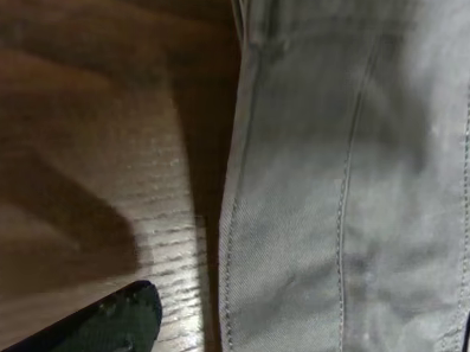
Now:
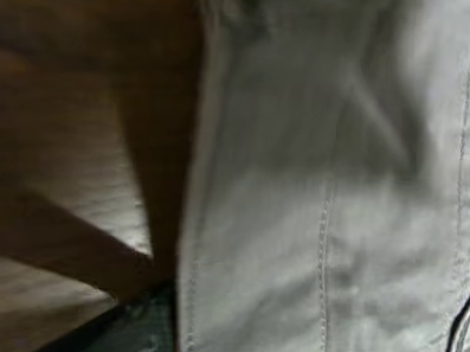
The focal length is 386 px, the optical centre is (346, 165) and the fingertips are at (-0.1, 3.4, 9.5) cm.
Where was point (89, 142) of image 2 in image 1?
[152, 146]
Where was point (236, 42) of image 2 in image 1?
[261, 59]
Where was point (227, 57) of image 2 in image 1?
[255, 70]
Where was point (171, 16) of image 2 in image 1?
[216, 45]
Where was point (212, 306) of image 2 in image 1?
[245, 278]
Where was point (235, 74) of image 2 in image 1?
[260, 85]
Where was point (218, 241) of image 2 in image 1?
[250, 220]
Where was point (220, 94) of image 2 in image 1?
[249, 100]
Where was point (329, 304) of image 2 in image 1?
[346, 288]
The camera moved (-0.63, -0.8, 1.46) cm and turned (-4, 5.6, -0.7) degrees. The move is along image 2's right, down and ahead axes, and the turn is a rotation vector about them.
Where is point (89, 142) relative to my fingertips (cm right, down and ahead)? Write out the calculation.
Same point in image 1: (152, 146)
Lens distortion: small
With the camera's turn undone = (152, 146) rotated by (4, -5.6, 0.7) degrees = (101, 114)
Shift in y = 114 - 142 = -28 px
Pixels from centre = 114 - 165 = -51 px
Depth = (focal length × move down - pixels from centre × move ahead) / shift = (386 × (-0.8) - (-51) × 1.46) / (-28) = (-308.8 - (-74.46)) / (-28) = -234.34 / (-28) = 8.4 cm
Right of the camera = (x - centre x) × depth / focal length = (89 - 346) × 8.4 / 386 = -5.6 cm
Down from the camera = (y - centre y) × depth / focal length = (142 - 165) × 8.4 / 386 = -0.5 cm
Offset = (right, down, depth) - fingertips = (-5.6, -0.5, 8.4) - (-0.1, 3.4, 9.5) = (-5.5, -3.9, -1.1) cm
Between the fingers? no
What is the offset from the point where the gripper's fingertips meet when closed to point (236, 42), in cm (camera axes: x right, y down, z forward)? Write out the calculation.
Same point in image 1: (261, 59)
Lens distortion: small, but the shift is too small to rely on once the turn is undone
Estimated depth ≈ 8.7 cm
Right of the camera = (x - centre x) × depth / focal length = (236 - 346) × 8.7 / 386 = -2.5 cm
Down from the camera = (y - centre y) × depth / focal length = (42 - 165) × 8.7 / 386 = -2.8 cm
Offset = (right, down, depth) - fingertips = (-2.5, -2.8, 8.7) - (-0.1, 3.4, 9.5) = (-2.4, -6.2, -0.8) cm
Between the fingers? no
